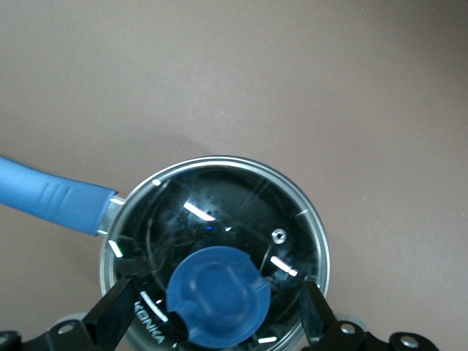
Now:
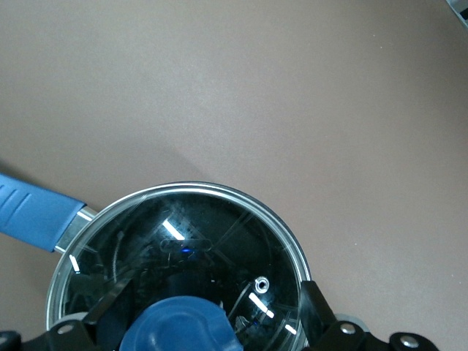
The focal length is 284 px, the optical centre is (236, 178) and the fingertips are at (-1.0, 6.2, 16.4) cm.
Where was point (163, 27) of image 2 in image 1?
[156, 26]
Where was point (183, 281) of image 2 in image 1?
[210, 242]
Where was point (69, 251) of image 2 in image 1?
[110, 234]
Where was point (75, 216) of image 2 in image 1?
[110, 202]
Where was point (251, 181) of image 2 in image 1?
[259, 154]
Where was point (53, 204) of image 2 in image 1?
[90, 194]
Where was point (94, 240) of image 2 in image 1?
[129, 221]
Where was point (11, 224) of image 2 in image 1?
[60, 214]
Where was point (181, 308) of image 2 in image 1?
[212, 257]
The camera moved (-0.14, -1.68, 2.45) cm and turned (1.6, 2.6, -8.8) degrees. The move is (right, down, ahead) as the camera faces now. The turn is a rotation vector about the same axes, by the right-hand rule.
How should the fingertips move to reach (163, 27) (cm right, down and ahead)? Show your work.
In image 1: (156, 26)
Lens distortion: small
Corrected for the turn = (156, 26) rotated by (-1.6, -2.6, 8.8) degrees = (167, 23)
Parallax in x = 167 - 163 = 4 px, too small to triangulate
Estimated depth ≈ 26.3 cm
Right of the camera = (x - centre x) * depth / focal length = (163 - 236) * 26.3 / 284 = -6.8 cm
Down from the camera = (y - centre y) * depth / focal length = (27 - 178) * 26.3 / 284 = -14.0 cm
From the fingertips = (right, down, depth) - fingertips = (-6.8, -14.0, 26.3) - (-1.0, 6.2, 16.4) = (-5.8, -20.2, 9.9) cm
Between the fingers? no
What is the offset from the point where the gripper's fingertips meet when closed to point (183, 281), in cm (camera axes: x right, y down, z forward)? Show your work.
In image 1: (210, 242)
Lens distortion: small
Corrected for the turn = (210, 242) rotated by (-1.6, -2.6, 8.8) degrees = (187, 245)
Parallax in y = 245 - 281 = -36 px
Pixels from centre = 245 - 178 = 67 px
Depth = (focal length * move down - pixels from centre * move ahead) / parallax = (284 * (-1.68) - 67 * 2.45) / (-36) = (-477.12 - 164.15) / (-36) = -641.27 / (-36) = 17.8 cm
Right of the camera = (x - centre x) * depth / focal length = (183 - 236) * 17.8 / 284 = -3.3 cm
Down from the camera = (y - centre y) * depth / focal length = (281 - 178) * 17.8 / 284 = 6.5 cm
From the fingertips = (right, down, depth) - fingertips = (-3.3, 6.5, 17.8) - (-1.0, 6.2, 16.4) = (-2.3, 0.3, 1.4) cm
Between the fingers? maybe
